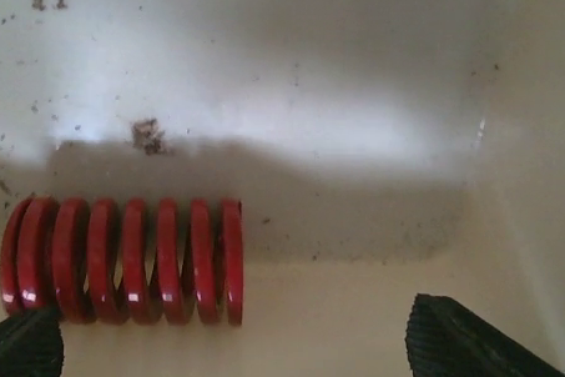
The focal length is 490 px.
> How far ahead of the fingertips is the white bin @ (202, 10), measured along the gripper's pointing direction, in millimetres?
Approx. 40 mm.
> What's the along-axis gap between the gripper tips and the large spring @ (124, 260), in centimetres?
It's 2 cm.
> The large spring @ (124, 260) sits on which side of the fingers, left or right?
Left, I think.
